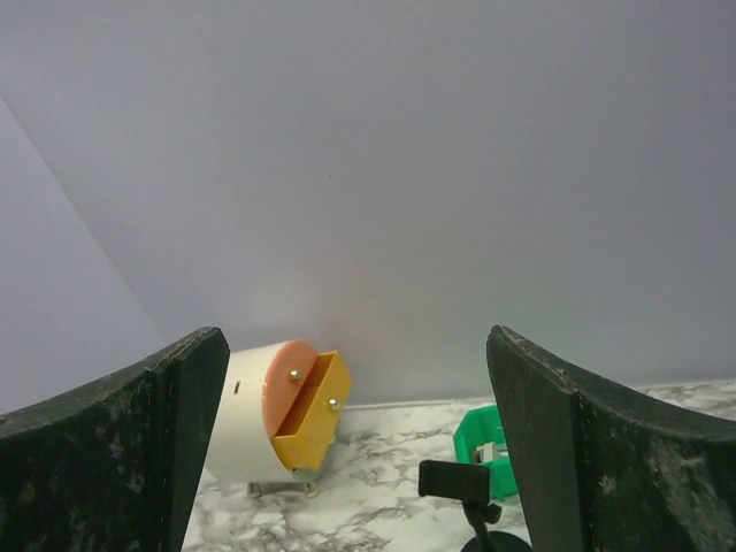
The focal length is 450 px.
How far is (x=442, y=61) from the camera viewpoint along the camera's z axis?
606mm

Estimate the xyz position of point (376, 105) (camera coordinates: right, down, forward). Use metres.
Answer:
(0.007, -0.255, 0.659)

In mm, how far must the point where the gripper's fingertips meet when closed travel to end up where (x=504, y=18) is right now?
569

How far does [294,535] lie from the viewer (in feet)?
2.431

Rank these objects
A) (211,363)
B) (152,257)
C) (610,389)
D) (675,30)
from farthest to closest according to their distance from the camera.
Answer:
1. (152,257)
2. (675,30)
3. (211,363)
4. (610,389)

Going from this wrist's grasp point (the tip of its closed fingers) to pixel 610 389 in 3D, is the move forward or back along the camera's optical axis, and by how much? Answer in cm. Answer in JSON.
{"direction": "back", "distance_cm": 5.9}

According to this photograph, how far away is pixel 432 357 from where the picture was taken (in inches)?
34.27

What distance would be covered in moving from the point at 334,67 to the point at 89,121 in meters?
0.482

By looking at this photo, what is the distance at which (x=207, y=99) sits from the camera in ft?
2.373

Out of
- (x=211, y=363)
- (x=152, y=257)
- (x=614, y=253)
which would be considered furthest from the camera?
(x=152, y=257)

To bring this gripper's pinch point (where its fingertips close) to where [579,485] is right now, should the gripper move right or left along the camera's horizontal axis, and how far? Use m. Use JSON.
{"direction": "right", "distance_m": 0.044}

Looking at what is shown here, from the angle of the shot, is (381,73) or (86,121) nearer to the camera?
(381,73)

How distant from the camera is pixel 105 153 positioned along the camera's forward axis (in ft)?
2.725

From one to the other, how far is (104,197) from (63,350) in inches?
11.95

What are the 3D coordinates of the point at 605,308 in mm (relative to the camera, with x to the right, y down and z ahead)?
(380, 48, 727)

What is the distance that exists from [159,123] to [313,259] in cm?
35.2

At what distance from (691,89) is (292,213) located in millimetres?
597

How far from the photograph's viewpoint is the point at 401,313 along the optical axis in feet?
2.748

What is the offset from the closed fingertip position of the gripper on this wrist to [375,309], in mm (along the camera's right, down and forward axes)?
(13, 38, 700)

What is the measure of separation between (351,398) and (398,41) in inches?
27.59

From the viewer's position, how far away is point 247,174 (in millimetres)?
773

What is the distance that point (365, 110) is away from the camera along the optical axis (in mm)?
666

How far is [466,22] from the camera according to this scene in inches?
22.69

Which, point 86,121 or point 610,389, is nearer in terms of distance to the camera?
point 610,389

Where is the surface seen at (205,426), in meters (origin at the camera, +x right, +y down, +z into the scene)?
(-0.048, 0.042, 0.130)

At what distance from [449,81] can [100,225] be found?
75.2 cm

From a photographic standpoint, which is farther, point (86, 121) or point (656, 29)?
point (86, 121)
